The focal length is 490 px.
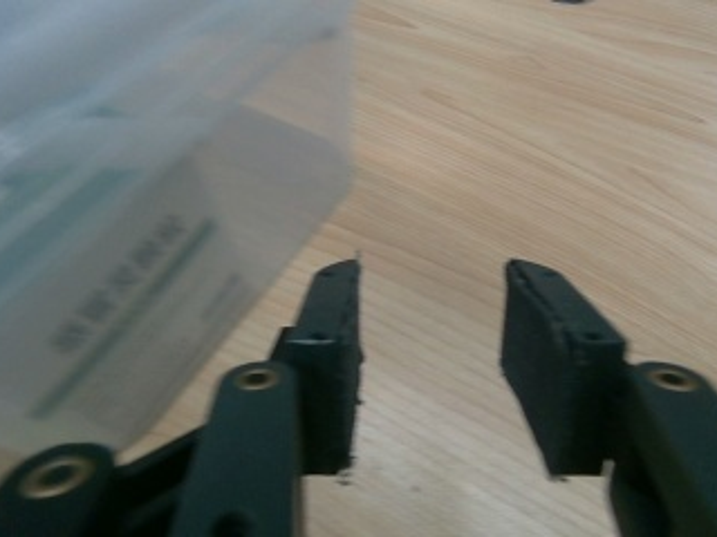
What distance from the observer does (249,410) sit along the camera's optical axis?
2.55 inches

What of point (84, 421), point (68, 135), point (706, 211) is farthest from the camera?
point (706, 211)

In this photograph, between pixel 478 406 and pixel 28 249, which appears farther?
pixel 478 406

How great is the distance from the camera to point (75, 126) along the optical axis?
0.326 feet

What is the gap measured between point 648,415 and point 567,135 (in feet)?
0.722

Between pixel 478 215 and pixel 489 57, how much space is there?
4.95 inches

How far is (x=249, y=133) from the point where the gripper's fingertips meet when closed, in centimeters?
7.5

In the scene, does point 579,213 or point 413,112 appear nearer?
point 579,213

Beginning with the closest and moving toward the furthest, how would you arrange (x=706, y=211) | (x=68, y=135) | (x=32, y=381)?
(x=68, y=135) → (x=32, y=381) → (x=706, y=211)

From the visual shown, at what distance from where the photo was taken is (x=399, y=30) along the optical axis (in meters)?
0.306

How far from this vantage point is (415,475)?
0.161 metres

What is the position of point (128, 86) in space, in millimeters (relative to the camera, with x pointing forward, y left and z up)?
(104, 48, 38)

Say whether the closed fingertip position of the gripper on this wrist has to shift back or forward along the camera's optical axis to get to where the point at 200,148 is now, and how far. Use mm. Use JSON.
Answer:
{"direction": "forward", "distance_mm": 19}

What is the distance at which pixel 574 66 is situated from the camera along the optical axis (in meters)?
0.281

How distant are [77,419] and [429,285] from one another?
0.129 m

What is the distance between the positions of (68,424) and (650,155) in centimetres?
27.0

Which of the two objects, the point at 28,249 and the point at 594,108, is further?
the point at 594,108

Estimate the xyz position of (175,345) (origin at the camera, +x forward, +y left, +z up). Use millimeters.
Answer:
(167, 61, -26)

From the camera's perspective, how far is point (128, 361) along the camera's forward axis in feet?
0.495

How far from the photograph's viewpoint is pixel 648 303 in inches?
7.55

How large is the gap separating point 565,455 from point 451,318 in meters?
0.118

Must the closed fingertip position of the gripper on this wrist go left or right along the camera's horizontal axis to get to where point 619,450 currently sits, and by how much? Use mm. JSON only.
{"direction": "right", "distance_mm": 22}

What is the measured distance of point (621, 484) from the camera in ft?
0.223

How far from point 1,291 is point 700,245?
9.76 inches

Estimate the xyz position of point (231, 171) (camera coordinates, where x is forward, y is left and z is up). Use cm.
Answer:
(14.8, 3.7, 2.9)

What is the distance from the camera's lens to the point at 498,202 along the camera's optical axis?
224 mm

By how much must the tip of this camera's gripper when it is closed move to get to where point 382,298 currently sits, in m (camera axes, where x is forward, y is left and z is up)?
(0.087, 0.007, -0.006)
